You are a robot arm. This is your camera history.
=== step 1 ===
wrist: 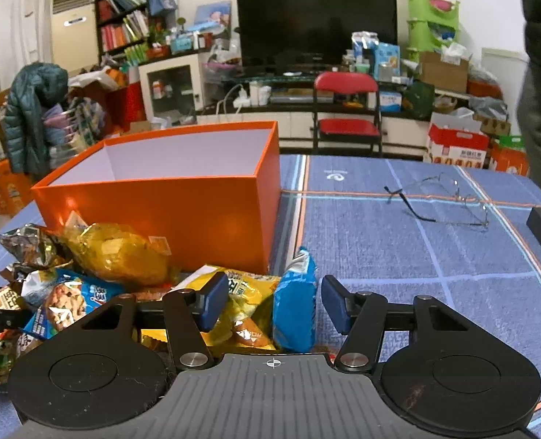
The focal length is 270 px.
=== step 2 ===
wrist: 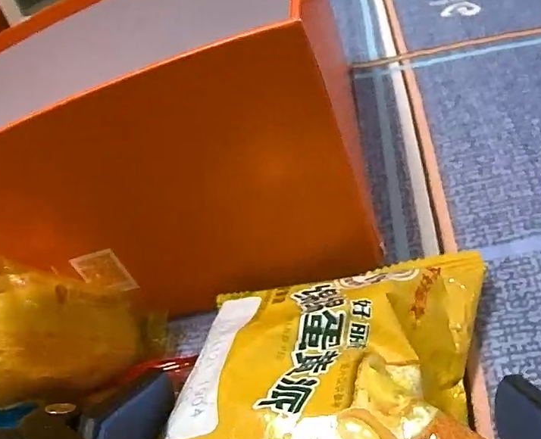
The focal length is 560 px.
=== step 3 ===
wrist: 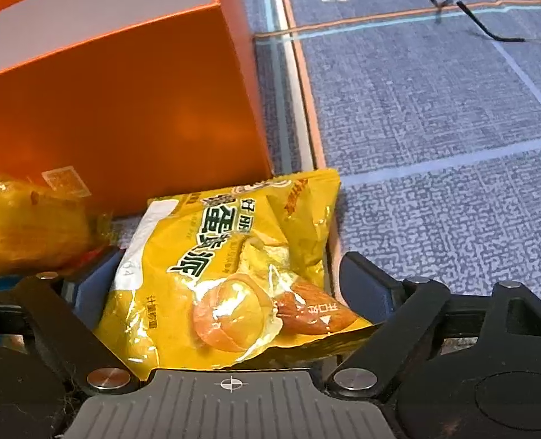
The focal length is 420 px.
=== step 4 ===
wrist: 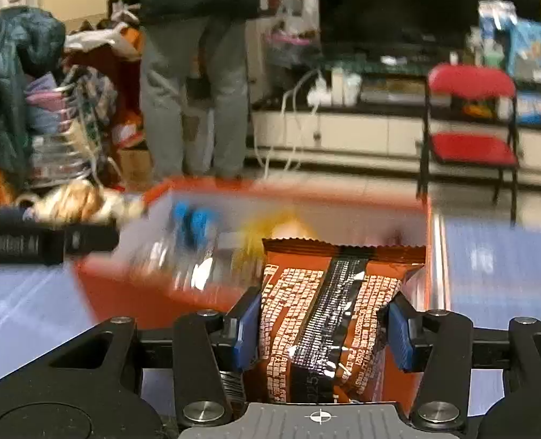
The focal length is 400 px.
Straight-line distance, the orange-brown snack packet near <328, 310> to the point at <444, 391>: 6 centimetres.
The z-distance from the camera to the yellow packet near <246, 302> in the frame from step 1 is 15 centimetres.
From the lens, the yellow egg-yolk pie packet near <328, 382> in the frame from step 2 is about 12 centimetres away.
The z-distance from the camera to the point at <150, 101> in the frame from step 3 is 16 centimetres.
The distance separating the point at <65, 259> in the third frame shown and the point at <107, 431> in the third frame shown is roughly 14 centimetres.
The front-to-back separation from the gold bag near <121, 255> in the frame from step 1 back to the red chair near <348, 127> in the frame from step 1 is 93 centimetres.
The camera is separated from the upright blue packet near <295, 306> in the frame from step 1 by 12 centimetres.
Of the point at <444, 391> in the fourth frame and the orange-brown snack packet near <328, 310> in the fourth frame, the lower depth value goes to the point at <444, 391> in the fourth frame.
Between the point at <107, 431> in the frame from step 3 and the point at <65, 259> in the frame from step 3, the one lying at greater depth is the point at <65, 259> in the frame from step 3.
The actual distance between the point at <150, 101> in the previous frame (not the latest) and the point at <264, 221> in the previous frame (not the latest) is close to 7 centimetres.
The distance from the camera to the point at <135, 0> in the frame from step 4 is 193 centimetres.
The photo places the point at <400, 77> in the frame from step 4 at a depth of 146 centimetres.
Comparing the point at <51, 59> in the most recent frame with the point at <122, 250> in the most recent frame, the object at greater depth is the point at <51, 59> in the most recent frame.
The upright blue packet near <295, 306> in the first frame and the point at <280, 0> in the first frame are 181 centimetres apart.
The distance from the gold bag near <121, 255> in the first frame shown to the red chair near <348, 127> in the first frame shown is 112 centimetres.
